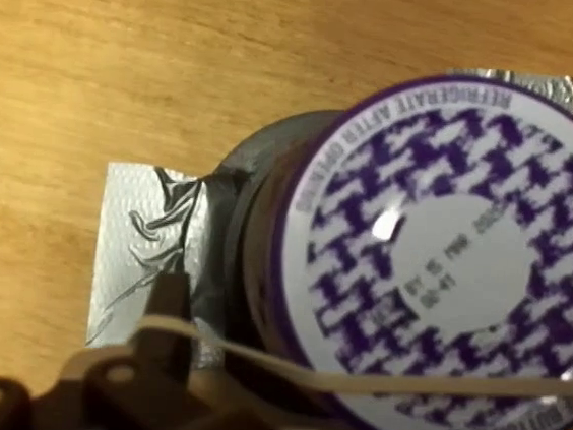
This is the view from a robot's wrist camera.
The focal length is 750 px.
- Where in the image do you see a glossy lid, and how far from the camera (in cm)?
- x=460, y=264, 11.6 cm
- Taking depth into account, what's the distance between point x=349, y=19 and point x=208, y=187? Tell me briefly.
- The segment joining point x=349, y=19 and point x=208, y=187 has a length of 7.7 cm.
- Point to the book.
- I don't see any book in this image.
